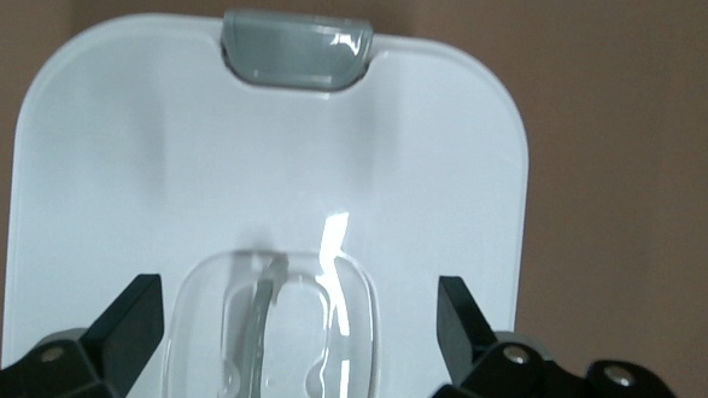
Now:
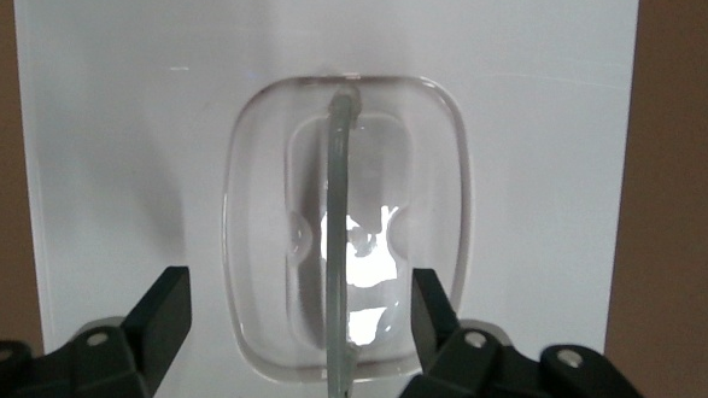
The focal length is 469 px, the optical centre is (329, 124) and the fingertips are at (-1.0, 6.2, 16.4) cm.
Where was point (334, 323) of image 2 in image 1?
out of view
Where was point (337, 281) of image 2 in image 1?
out of view
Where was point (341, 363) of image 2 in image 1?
out of view
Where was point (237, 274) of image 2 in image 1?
out of view
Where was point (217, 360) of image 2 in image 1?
out of view
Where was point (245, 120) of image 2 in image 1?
[192, 280]
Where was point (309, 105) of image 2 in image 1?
[246, 272]
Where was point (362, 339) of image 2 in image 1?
out of view
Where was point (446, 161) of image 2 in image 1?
[359, 322]
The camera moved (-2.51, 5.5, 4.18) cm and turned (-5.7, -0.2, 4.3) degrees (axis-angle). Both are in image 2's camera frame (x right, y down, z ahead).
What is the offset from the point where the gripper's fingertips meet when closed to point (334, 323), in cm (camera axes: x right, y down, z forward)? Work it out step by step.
Match in image 1: out of view, so can't triangulate
Depth ≈ 18.0 cm
Right of the camera = (x - centre x) * depth / focal length = (334 - 329) * 18.0 / 469 = 0.2 cm
Down from the camera = (y - centre y) * depth / focal length = (323 - 124) * 18.0 / 469 = 7.6 cm
Offset = (right, down, depth) - fingertips = (0.2, 7.6, 18.0) - (-1.0, 6.2, 16.4) = (1.2, 1.4, 1.6) cm
Between the fingers? maybe
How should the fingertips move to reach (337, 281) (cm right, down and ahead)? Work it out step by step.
Match in image 1: out of view, so can't triangulate
Depth ≈ 17.9 cm
Right of the camera = (x - centre x) * depth / focal length = (337 - 329) * 17.9 / 469 = 0.3 cm
Down from the camera = (y - centre y) * depth / focal length = (281 - 124) * 17.9 / 469 = 6.0 cm
Offset = (right, down, depth) - fingertips = (0.3, 6.0, 17.9) - (-1.0, 6.2, 16.4) = (1.3, -0.2, 1.5) cm
Between the fingers? maybe
